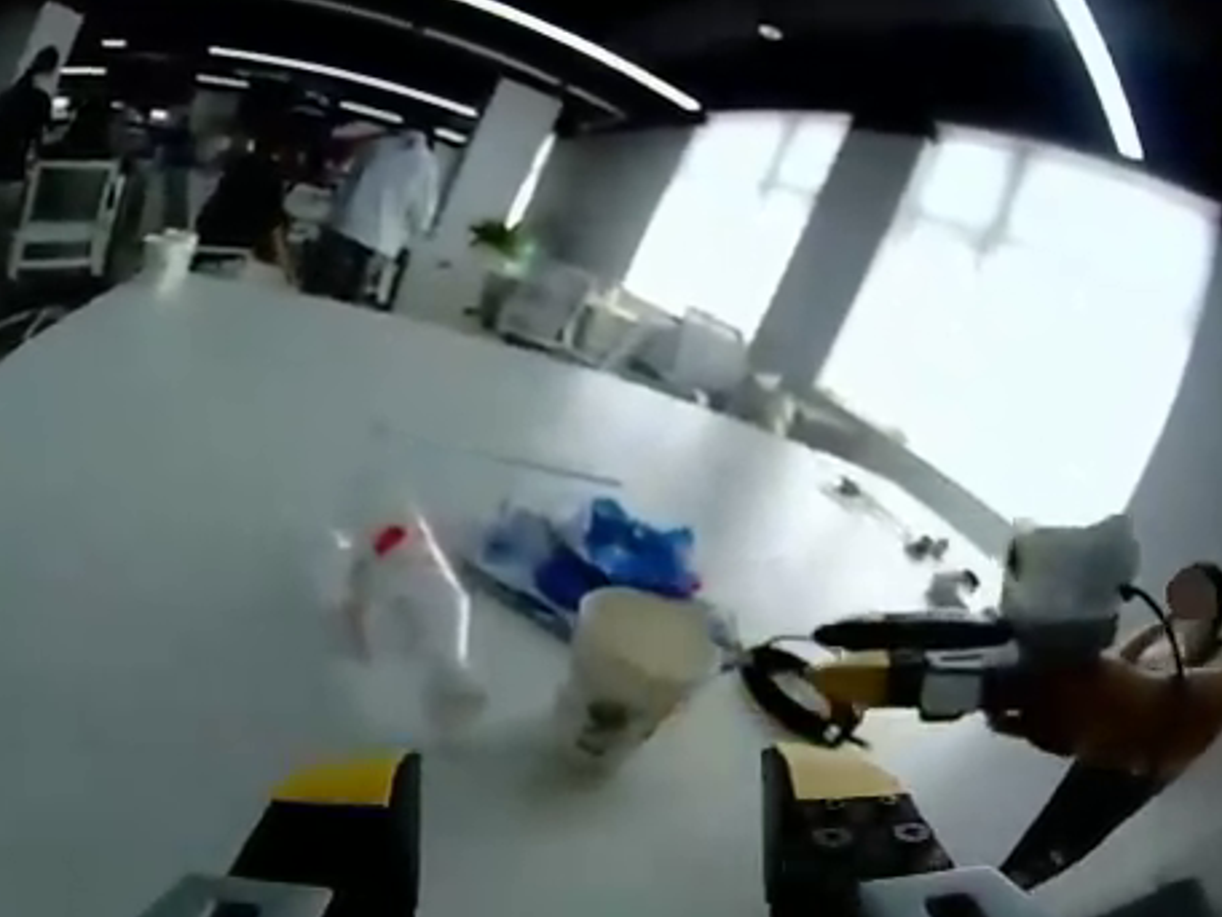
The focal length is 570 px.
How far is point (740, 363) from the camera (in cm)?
255.8
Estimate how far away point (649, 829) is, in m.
0.258
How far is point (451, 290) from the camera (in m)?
3.072
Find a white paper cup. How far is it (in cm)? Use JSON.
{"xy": [617, 711], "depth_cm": 25.9}
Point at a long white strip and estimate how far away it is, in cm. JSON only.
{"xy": [534, 25], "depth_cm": 294.0}
